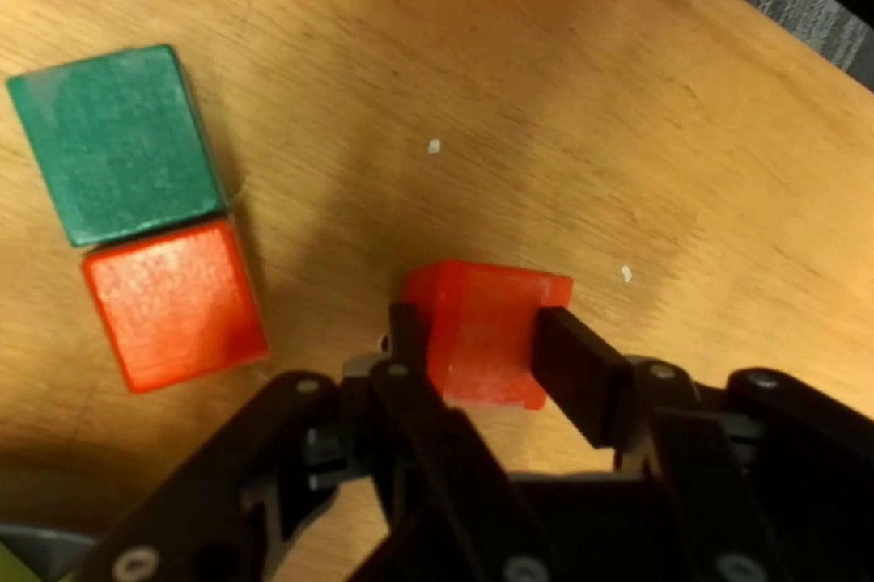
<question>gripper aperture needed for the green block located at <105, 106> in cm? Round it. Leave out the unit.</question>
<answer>4</answer>
